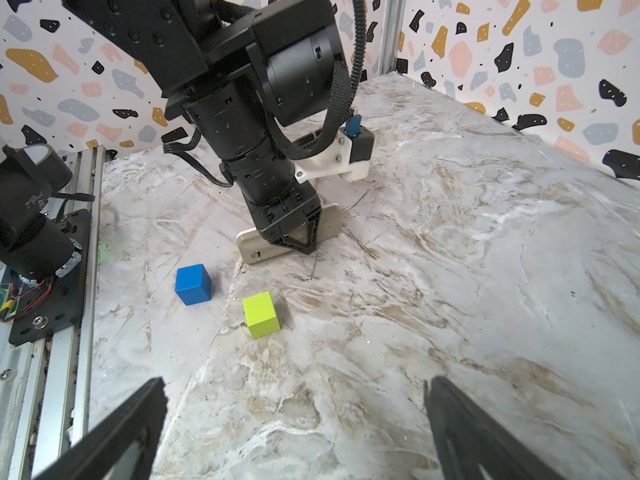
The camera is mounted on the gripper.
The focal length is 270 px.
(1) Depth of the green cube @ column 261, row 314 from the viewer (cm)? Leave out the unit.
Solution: 26.5
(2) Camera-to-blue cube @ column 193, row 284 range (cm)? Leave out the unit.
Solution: 28.7
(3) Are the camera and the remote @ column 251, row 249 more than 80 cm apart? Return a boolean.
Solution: False
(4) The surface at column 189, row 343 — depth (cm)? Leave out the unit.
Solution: 27.7
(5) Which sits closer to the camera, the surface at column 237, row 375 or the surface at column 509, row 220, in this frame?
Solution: surface at column 237, row 375
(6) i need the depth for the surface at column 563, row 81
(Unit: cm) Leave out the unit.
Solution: 47.2
